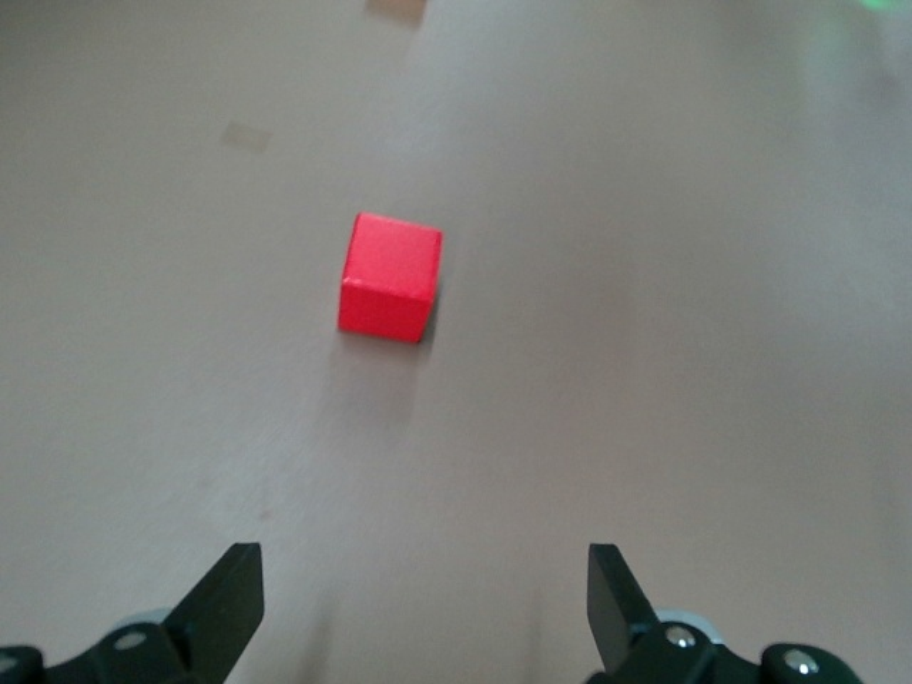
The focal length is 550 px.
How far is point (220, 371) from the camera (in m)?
0.290
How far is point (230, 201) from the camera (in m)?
0.344
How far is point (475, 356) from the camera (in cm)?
33.1
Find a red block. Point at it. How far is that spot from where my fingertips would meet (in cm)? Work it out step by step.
Where the fingertips would meet: at (426, 557), depth ≈ 16.4 cm
Red block: at (394, 255), depth ≈ 29.4 cm
Forward = object depth - fingertip depth = 29.4 - 16.4 = 13.0 cm
Right of the fingertips ≈ -2.5 cm
Down from the fingertips ≈ -11.1 cm
Distance = sqrt(forward^2 + right^2 + down^2) = sqrt(13.0^2 + (-2.5)^2 + (-11.1)^2) = 17.3 cm
